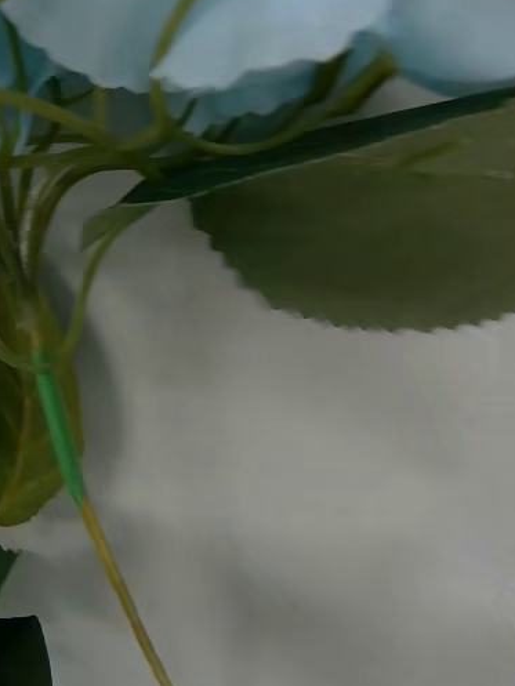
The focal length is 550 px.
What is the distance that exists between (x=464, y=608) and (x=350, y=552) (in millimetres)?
33

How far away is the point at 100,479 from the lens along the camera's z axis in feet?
0.512

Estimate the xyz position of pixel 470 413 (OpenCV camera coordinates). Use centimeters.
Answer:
(4.9, 1.6, 12.4)

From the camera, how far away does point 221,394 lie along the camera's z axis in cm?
13.9

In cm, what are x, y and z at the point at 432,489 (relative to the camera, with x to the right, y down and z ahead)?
(4.3, 3.6, 13.1)

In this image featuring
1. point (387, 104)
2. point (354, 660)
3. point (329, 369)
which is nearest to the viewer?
point (387, 104)

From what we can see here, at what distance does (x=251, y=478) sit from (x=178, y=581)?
0.145 feet

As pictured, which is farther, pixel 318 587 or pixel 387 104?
pixel 318 587

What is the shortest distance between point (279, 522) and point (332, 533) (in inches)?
0.56

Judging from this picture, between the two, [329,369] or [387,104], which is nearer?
[387,104]

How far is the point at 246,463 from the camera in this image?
14.2 cm

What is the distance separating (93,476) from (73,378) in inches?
1.21

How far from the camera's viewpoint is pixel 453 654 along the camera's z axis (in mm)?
142

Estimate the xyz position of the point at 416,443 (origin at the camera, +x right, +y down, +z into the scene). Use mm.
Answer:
(38, 24, 129)

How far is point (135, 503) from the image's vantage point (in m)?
0.155

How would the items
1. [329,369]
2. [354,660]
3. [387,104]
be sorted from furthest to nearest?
1. [354,660]
2. [329,369]
3. [387,104]

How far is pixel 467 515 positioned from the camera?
0.428 ft

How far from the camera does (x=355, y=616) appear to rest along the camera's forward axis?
0.146 metres

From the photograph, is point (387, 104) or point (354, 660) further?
point (354, 660)

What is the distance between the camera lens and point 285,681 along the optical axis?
0.159 meters

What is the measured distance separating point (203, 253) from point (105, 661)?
140 millimetres

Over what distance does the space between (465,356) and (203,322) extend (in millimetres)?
62

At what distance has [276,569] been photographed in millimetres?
149
